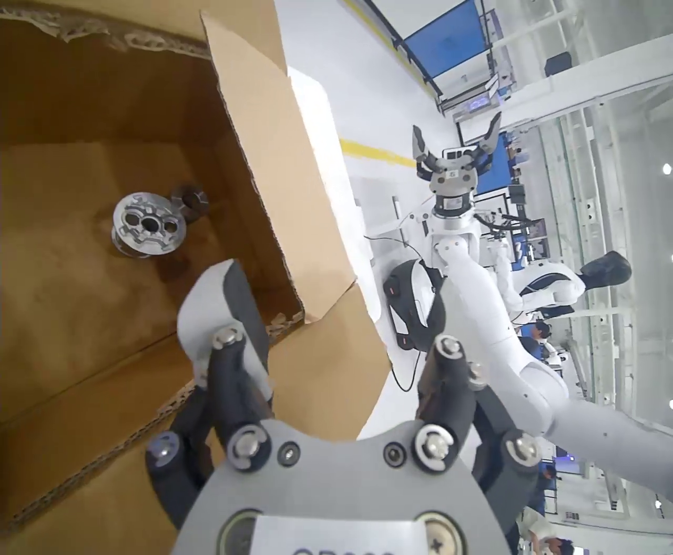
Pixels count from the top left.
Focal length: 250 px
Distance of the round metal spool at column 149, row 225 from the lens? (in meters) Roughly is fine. Roughly 0.23m
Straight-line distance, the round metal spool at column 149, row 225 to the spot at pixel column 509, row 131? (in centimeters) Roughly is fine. Roughly 664cm
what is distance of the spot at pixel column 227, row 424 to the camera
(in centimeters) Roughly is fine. Roughly 7cm
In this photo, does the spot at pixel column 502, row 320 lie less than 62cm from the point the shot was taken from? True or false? True
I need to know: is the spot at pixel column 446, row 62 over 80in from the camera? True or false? True
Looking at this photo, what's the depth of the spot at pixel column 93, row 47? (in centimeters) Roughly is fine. Roughly 15cm
